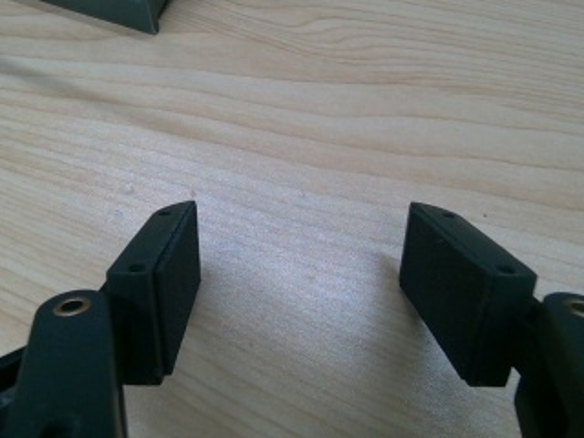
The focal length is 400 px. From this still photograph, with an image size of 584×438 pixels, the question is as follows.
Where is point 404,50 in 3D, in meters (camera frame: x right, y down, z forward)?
(0.044, -0.066, 0.157)

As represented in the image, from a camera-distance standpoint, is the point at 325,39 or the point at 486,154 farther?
the point at 325,39

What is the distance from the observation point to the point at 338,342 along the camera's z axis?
0.101 m

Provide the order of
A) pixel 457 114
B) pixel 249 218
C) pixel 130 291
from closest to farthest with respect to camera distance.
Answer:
1. pixel 130 291
2. pixel 249 218
3. pixel 457 114

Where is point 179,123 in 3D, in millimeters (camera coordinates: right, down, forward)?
(-38, -33, 133)

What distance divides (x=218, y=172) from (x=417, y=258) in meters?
0.066

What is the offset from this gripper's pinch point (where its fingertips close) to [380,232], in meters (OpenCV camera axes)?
(0.023, -0.002, 0.004)

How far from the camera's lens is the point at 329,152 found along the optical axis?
13.0 centimetres

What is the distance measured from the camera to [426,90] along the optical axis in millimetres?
147

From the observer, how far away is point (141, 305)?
6.4 centimetres

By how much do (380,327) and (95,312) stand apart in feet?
0.230

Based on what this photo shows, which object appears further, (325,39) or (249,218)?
(325,39)

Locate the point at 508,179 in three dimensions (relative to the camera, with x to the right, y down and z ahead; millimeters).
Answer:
(68, -12, 129)

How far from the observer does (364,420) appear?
93 millimetres

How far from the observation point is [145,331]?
66 millimetres

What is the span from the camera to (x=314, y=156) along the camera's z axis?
0.129m

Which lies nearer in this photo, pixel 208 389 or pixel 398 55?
pixel 208 389

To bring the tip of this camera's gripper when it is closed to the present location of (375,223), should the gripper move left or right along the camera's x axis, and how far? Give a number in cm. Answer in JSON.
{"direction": "right", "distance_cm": 2.2}

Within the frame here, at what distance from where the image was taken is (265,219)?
117mm

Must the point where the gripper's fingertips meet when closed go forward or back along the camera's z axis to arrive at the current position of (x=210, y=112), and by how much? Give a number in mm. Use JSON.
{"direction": "forward", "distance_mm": 23}

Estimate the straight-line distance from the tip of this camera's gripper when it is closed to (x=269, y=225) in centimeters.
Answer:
1.1

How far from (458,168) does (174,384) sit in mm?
105

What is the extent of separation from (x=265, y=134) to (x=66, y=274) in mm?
74

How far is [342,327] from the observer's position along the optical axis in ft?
0.337

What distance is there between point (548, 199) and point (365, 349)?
3.01 inches

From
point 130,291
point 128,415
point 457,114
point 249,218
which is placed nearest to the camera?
point 130,291

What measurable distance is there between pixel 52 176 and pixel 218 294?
0.067 metres
